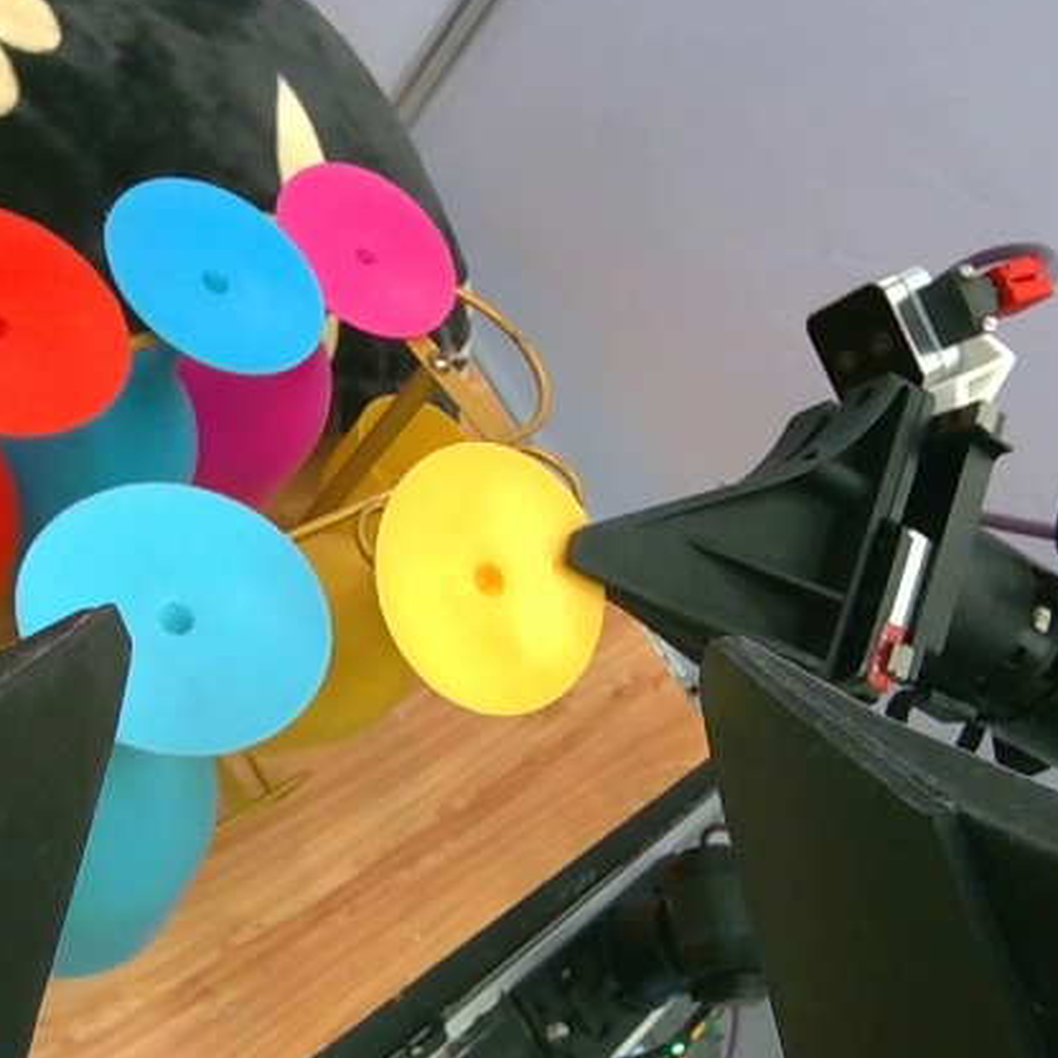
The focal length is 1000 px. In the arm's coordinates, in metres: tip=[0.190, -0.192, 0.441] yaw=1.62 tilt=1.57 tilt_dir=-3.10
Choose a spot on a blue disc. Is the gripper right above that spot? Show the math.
Blue disc: pixel (214, 278)
Where the gripper would land: (166, 859)
Gap right in the picture ≈ -0.021 m (as if seen from straight overhead; perspective puts the point's pixel right of the landing spot)
Gap up in the picture ≈ 0.182 m
Picture right, in the arm's axes = (cos(yaw), sin(yaw)) = (cos(1.62), sin(1.62)) = (-0.049, 0.999)
Picture up, in the arm's axes = (-sin(yaw), cos(yaw)) = (-0.999, -0.049)
Move = gap right × picture right + gap up × picture up = -0.021 × (-0.049, 0.999) + 0.182 × (-0.999, -0.049) = (-0.181, -0.030) m
Goal = tip + move = (0.190, -0.192) + (-0.181, -0.030) = (0.009, -0.222) m
Distance to move = √((-0.181)² + (-0.030)²) = 0.183 m
Lined up (within 0.02 m)? 0.183 ≥ 0.02, so no
